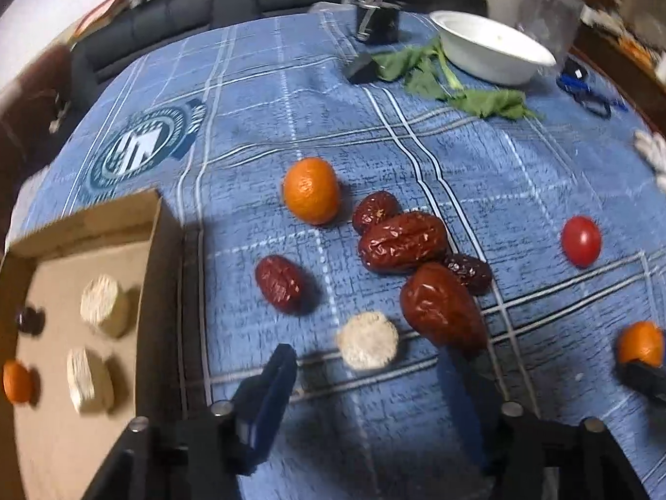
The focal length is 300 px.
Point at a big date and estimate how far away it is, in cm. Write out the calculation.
Pixel: (441, 309)
Edge pixels: (420, 335), (469, 293)
Size in the image = √((469 − 420)² + (335 − 293)²) = 65 px
Real size ≈ 2.7 cm
Distance = focal length × real size ÷ size in the image = 300 × 2.7 ÷ 65 = 12.5 cm
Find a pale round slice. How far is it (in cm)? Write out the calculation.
Pixel: (368, 341)
Edge pixels: (337, 345), (399, 336)
Size in the image = √((399 − 337)² + (345 − 336)²) = 63 px
Real size ≈ 2.5 cm
Distance = focal length × real size ÷ size in the image = 300 × 2.5 ÷ 63 = 11.9 cm
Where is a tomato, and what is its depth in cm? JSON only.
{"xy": [580, 241], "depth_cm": 14.3}
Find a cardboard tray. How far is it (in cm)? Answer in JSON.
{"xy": [169, 248], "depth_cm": 13.1}
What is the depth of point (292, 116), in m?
0.206
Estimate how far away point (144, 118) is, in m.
0.218
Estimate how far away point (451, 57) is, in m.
0.250
